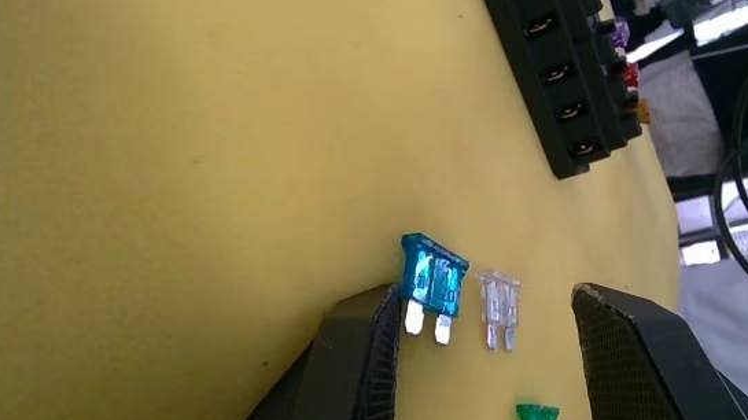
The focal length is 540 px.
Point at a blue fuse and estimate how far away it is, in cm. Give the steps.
Pixel: (433, 273)
Edges: (417, 334), (437, 243)
Apparent span = sqrt((437 - 417)^2 + (334 - 243)^2) = 93 px
Real span: about 2.0 cm
Distance = focal length * real span / apparent span = 540 * 2.0 / 93 = 11.6 cm
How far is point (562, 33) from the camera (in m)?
0.20
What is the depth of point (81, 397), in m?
0.06
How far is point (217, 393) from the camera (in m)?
0.07
